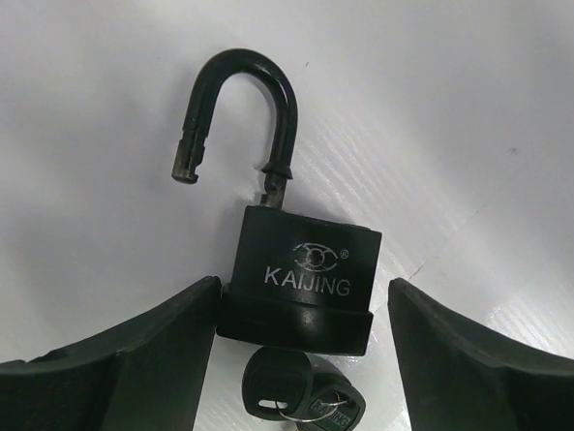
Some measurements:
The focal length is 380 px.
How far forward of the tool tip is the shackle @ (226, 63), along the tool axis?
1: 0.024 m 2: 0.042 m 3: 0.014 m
2: 0.042 m

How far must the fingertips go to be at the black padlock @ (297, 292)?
0.019 m

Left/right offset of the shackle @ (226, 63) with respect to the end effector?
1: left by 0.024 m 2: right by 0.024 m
1: left by 0.024 m

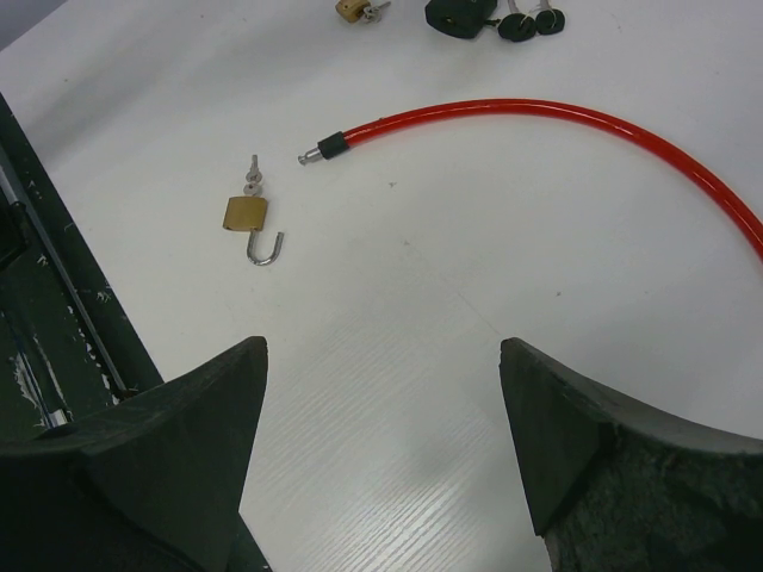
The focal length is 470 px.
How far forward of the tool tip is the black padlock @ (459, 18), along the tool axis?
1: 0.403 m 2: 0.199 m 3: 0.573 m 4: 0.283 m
1: 0.403 m

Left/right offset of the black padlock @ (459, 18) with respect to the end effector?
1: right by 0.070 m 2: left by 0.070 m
1: right by 0.070 m

